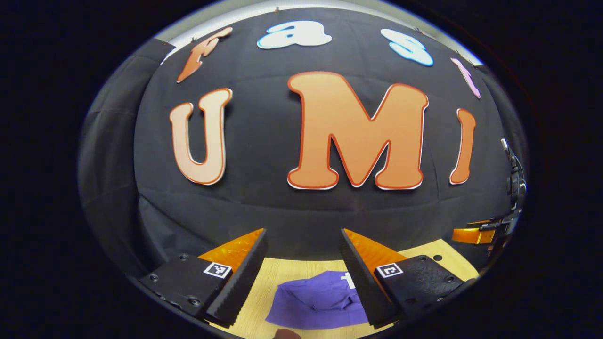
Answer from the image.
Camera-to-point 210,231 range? 57 centimeters.
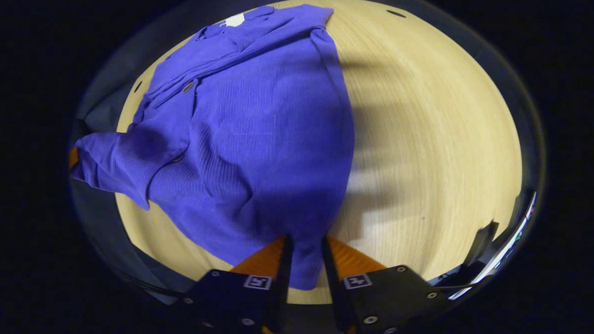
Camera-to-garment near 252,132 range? 15 centimeters.
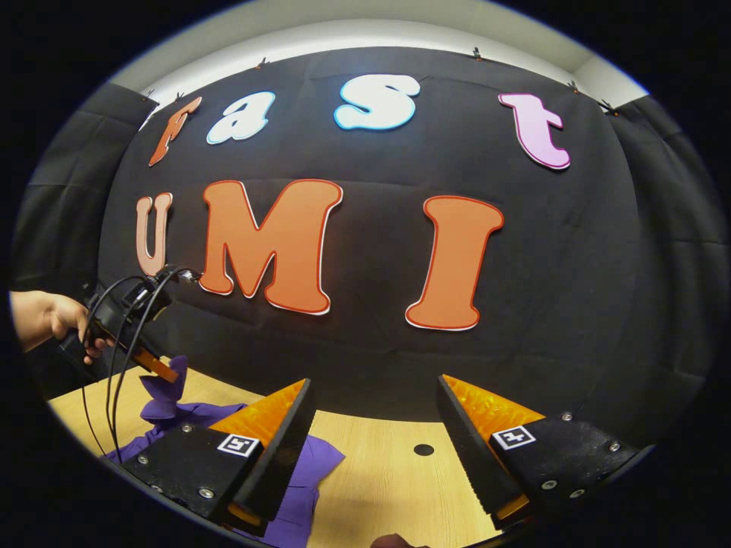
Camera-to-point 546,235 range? 48 centimeters.
